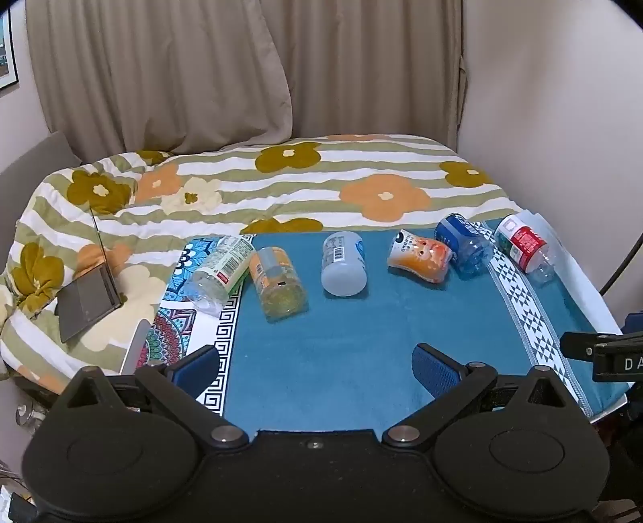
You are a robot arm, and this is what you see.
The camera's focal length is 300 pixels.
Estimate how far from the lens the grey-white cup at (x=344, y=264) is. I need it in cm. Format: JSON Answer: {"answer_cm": 37}
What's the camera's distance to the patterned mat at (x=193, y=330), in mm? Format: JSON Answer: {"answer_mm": 382}
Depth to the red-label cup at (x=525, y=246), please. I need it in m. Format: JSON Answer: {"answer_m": 0.40}
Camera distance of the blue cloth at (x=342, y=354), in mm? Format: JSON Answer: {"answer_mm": 350}
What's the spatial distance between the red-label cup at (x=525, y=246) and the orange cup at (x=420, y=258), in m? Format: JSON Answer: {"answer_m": 0.20}
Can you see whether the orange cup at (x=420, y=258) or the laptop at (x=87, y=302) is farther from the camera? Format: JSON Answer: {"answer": "laptop"}
